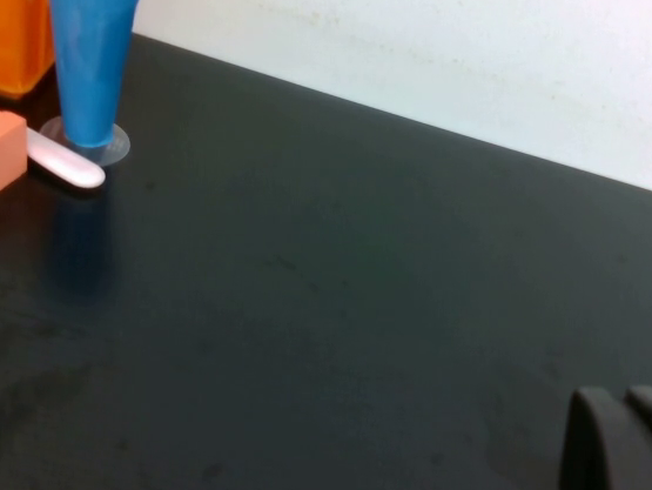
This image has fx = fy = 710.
The surface at (337,181) has a depth from the camera of 19.8 inches.
From the viewpoint of this photo, the surface at (590,452) is 4.0 inches away.
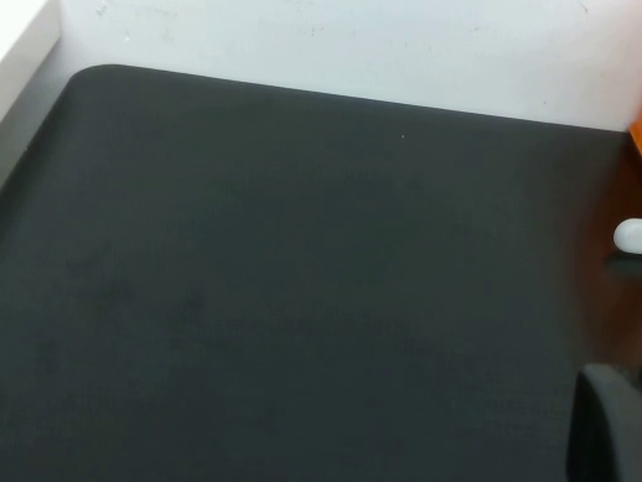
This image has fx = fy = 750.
The surface at (166,395) has a depth from the camera of 13.3 inches.
From the viewpoint of this photo, the surface at (50,466) is 12.0 inches away.
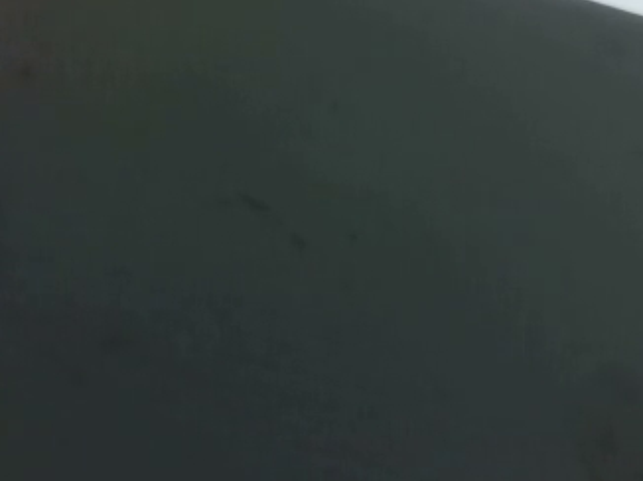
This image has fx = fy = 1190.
The surface at (468,32) has a depth from the camera of 21.4 inches.
From the viewpoint of this photo, the surface at (543,296) is 17.2 inches away.
